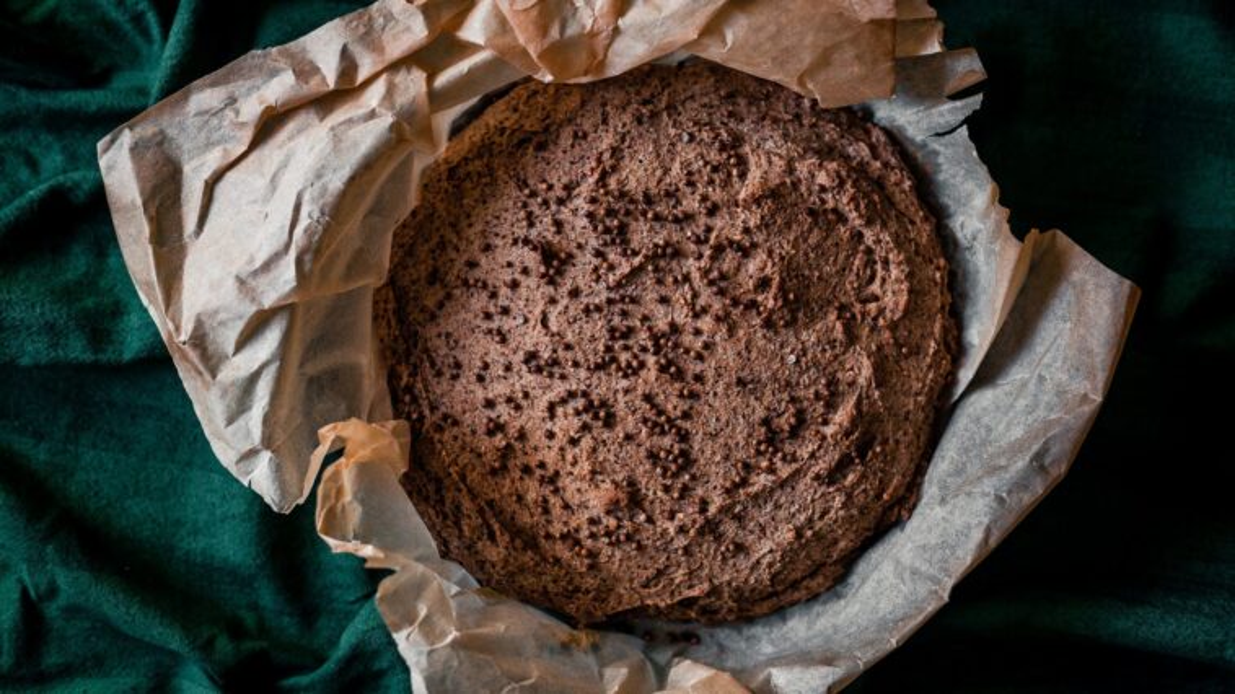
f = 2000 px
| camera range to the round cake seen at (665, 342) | 0.752 m |
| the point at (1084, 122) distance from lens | 0.867 m |
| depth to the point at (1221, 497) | 0.879 m |
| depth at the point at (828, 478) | 0.771 m |
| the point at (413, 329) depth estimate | 0.778 m |
